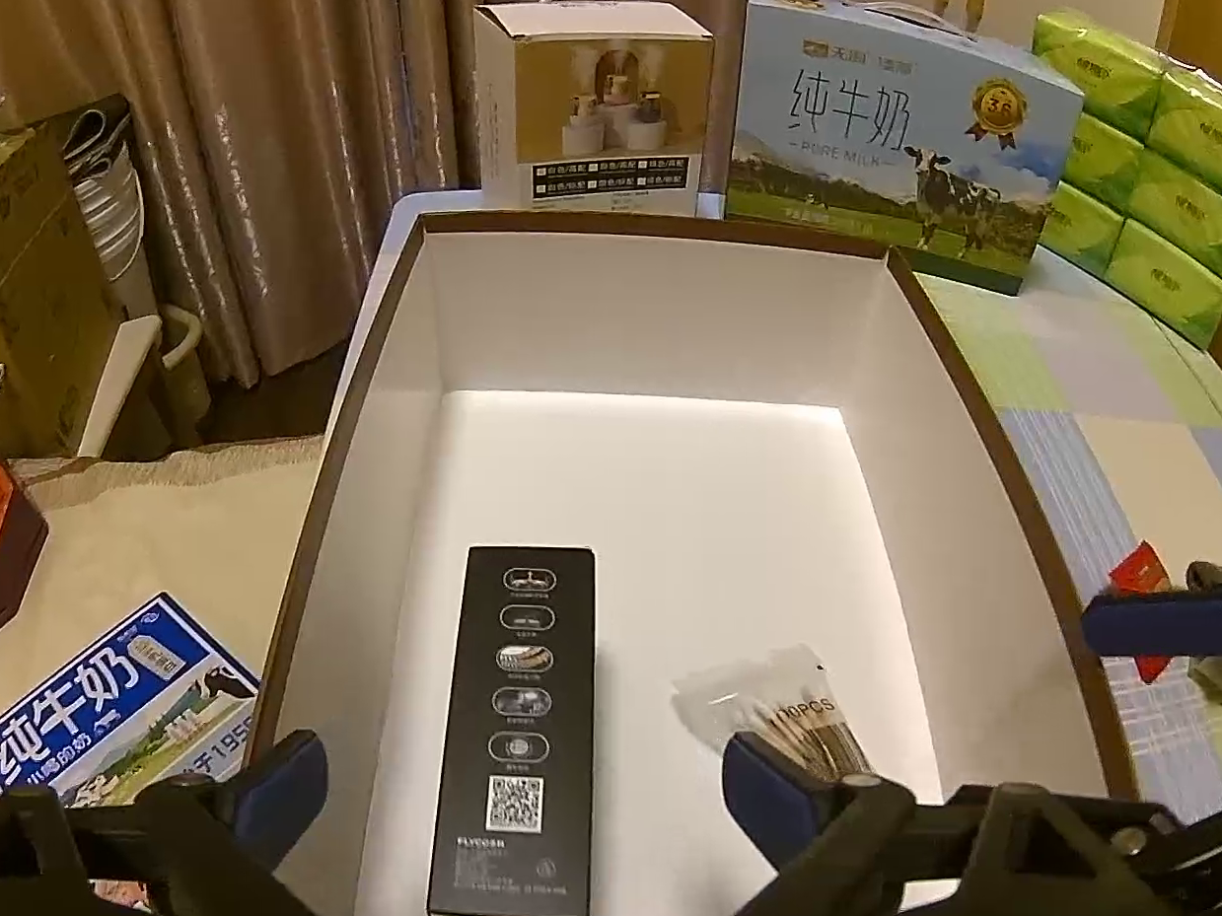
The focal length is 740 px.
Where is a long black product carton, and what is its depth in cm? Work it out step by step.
Position in the image: (517, 727)
Edge pixels: (444, 735), (593, 743)
Span in pixels = √((593 − 444)² + (743 − 735)²) = 149 px
True span ≈ 4.3 cm
Distance from the camera = focal length × true span / span in pixels = 740 × 4.3 / 149 = 21.4 cm
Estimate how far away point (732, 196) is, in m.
0.502
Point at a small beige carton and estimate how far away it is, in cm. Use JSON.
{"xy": [596, 125], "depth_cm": 40.2}
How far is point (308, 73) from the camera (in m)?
1.112
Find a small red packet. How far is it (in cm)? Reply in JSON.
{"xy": [1138, 569], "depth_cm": 29.7}
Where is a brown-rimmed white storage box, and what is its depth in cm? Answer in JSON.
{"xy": [389, 352], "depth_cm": 29.0}
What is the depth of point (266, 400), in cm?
153.7
